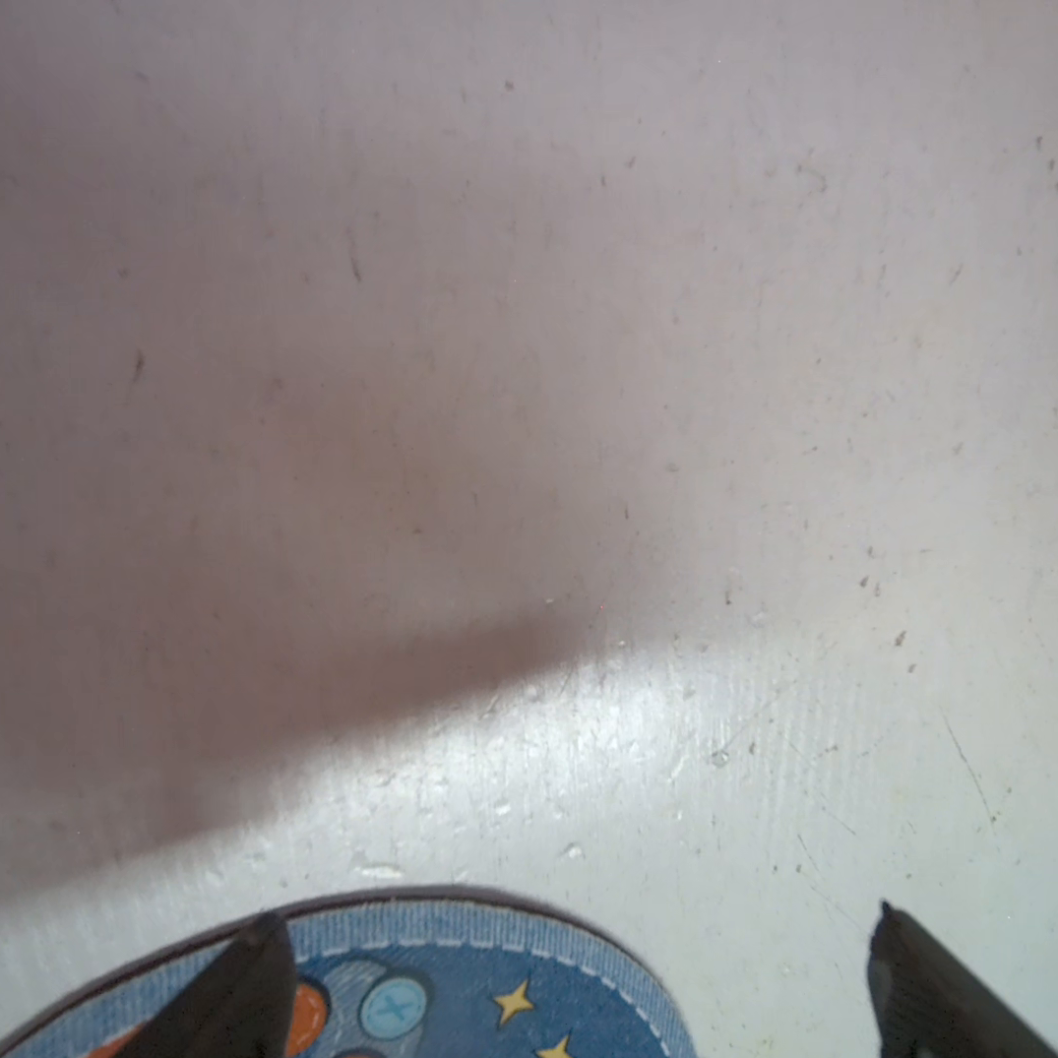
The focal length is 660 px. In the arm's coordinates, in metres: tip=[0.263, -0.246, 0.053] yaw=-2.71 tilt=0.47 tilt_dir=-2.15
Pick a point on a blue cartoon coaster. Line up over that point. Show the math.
Blue cartoon coaster: at (489, 1043)
Going straight down, the gripper lands at: (491, 812)
Error right in the picture ≈ -0.003 m
Error up in the picture ≈ -0.052 m
Picture right, in the arm's axes = (cos(yaw), sin(yaw)) = (cos(-2.71), sin(-2.71)) = (-0.908, -0.418)
Picture up, in the arm's axes = (-sin(yaw), cos(yaw)) = (0.418, -0.908)
Move = error right × picture right + error up × picture up = -0.003 × (-0.908, -0.418) + (-0.052) × (0.418, -0.908) = (-0.019, 0.048) m
New position = tip + move = (0.263, -0.246) + (-0.019, 0.048) = (0.244, -0.198) m
Length of the move = √((-0.019)² + 0.048²) = 0.052 m
Lined up already (within 0.02 m)? 0.052 ≥ 0.02, so no
